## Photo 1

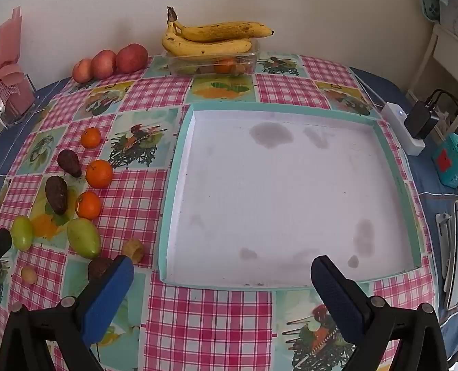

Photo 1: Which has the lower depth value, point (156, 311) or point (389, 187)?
point (156, 311)
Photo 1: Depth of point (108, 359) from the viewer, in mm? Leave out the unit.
135
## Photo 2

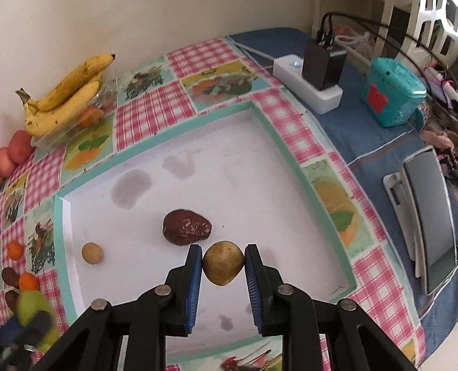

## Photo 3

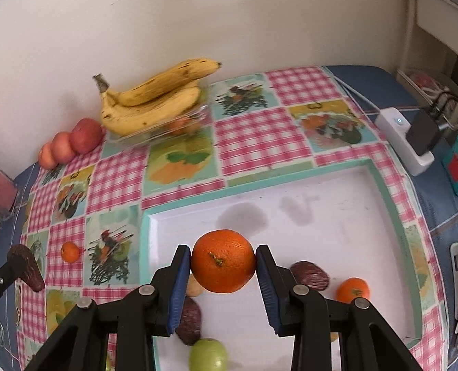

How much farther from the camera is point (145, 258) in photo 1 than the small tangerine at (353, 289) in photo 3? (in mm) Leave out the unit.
48
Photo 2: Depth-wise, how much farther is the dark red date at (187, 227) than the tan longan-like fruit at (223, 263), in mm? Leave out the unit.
72
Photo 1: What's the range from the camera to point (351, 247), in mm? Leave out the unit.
202
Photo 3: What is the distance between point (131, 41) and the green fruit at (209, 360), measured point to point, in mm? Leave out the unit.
501
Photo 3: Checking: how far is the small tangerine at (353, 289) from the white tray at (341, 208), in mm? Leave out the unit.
101
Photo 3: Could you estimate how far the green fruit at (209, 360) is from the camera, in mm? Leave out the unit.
142
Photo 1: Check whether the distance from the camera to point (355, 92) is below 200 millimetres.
No.
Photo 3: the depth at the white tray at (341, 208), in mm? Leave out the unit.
225
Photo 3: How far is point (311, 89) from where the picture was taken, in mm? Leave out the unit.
349
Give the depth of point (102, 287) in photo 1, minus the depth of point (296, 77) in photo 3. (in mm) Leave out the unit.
-303
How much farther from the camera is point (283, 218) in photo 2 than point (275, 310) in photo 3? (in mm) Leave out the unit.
136
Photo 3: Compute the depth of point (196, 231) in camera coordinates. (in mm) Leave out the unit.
248
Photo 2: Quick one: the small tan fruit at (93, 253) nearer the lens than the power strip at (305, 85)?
Yes.
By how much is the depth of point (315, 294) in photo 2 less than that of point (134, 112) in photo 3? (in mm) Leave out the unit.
142
